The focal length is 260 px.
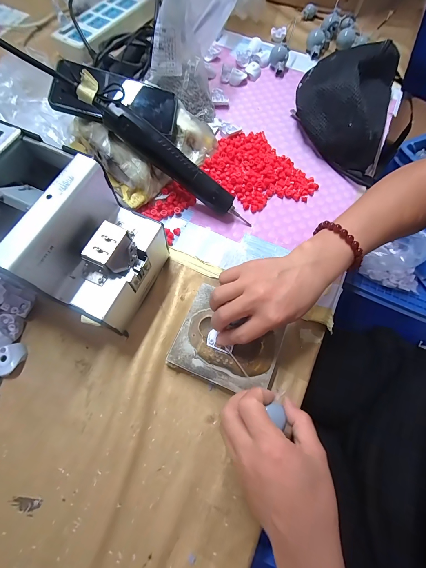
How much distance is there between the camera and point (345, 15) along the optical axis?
0.602 meters

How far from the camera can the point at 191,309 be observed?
31.5 centimetres

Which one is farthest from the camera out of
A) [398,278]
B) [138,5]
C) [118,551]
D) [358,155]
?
[398,278]

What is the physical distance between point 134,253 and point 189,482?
245 millimetres

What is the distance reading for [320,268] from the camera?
0.839ft

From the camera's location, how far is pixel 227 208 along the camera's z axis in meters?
0.380

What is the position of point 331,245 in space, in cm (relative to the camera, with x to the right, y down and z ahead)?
(12.2, -4.0, 26.7)

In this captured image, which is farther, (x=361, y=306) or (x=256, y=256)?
(x=361, y=306)

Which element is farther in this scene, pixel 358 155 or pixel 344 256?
pixel 358 155

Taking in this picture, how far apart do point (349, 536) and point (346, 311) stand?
0.628m

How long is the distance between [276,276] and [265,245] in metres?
0.141

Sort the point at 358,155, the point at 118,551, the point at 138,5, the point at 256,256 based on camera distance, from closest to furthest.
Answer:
1. the point at 118,551
2. the point at 256,256
3. the point at 358,155
4. the point at 138,5

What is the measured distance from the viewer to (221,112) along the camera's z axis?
1.616 ft

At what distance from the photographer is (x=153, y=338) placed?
0.321 metres

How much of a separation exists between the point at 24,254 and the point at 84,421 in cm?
19.4

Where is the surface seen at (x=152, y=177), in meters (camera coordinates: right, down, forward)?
(-0.089, -0.157, 0.383)

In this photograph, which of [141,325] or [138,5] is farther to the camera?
[138,5]

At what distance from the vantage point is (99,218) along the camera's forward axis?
0.926 feet

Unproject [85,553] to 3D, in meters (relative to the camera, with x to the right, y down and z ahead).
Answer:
(-0.121, 0.257, 0.248)

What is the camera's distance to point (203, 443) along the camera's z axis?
0.931 feet

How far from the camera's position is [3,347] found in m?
0.304

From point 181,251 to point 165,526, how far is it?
0.307 m

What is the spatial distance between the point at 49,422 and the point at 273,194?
16.60 inches
